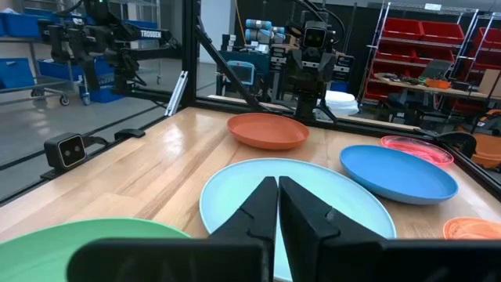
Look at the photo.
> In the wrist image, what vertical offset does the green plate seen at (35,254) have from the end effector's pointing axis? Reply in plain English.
Shift 12 cm down to line up.
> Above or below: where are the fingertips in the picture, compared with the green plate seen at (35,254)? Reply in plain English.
The fingertips appear above the green plate seen at (35,254) in the picture.
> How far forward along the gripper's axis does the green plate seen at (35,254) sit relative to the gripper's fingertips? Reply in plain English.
It's 8 cm.
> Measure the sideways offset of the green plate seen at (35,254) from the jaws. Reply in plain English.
My estimate is 21 cm to the left.
